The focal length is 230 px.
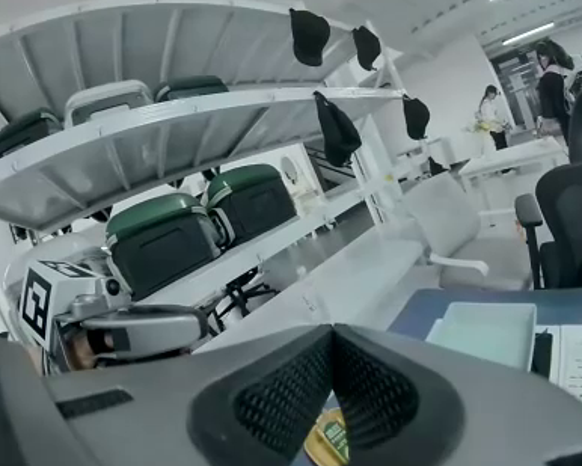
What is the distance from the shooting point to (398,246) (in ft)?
3.678

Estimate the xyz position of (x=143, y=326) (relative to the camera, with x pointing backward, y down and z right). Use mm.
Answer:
(-161, 71, -114)

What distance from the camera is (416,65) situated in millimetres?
3353

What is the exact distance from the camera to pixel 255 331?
0.972 metres

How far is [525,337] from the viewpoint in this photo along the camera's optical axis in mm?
224

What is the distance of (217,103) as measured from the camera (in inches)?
22.33

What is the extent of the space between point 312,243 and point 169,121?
11.102 feet

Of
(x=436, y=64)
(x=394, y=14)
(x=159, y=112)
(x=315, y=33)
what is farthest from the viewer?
(x=436, y=64)

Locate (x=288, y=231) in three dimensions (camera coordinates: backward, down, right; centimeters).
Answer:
(-64.1, -0.4, -0.7)

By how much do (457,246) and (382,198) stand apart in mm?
766

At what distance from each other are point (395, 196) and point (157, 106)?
5.155ft

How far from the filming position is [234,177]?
0.740 metres

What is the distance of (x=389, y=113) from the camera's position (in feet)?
12.108

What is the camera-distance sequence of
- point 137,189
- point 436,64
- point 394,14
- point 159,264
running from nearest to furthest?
point 159,264 → point 137,189 → point 394,14 → point 436,64

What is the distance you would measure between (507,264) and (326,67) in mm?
1599

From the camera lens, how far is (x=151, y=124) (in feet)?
1.613

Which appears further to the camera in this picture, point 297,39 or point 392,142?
point 392,142

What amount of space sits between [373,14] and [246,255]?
3.262m

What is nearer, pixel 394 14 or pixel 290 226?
pixel 290 226

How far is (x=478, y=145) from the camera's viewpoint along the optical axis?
3147 mm

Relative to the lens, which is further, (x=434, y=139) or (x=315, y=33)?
(x=434, y=139)

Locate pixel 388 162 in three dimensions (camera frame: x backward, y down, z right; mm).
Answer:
(-1621, -559, 752)

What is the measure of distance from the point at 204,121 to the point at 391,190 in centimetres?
138.1
